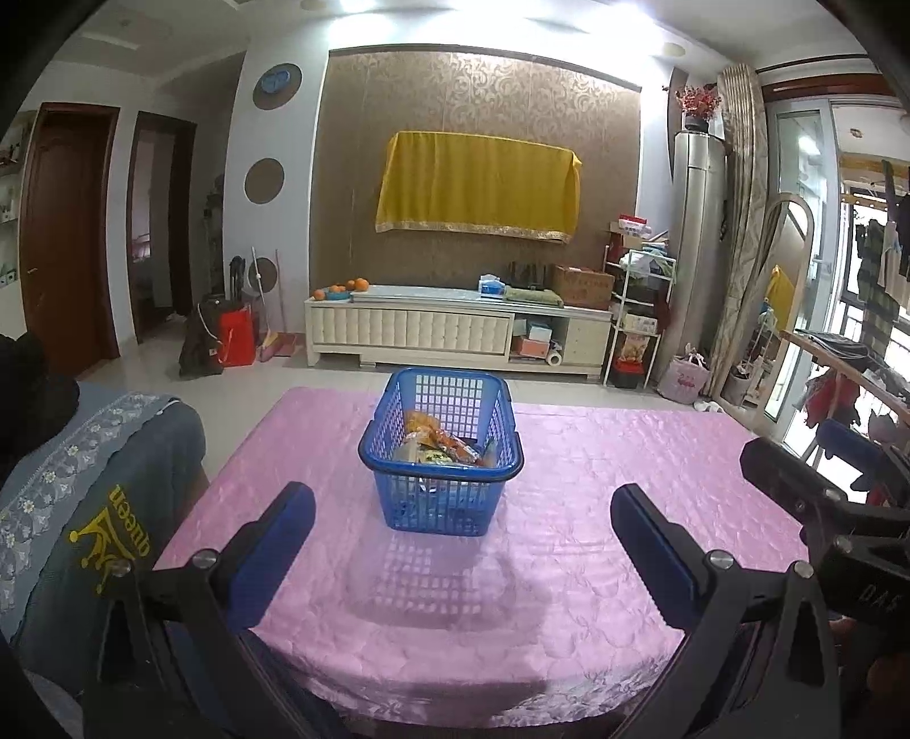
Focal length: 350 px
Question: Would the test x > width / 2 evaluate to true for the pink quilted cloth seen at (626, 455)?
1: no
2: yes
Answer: 2

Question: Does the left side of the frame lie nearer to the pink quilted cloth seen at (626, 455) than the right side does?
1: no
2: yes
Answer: 1

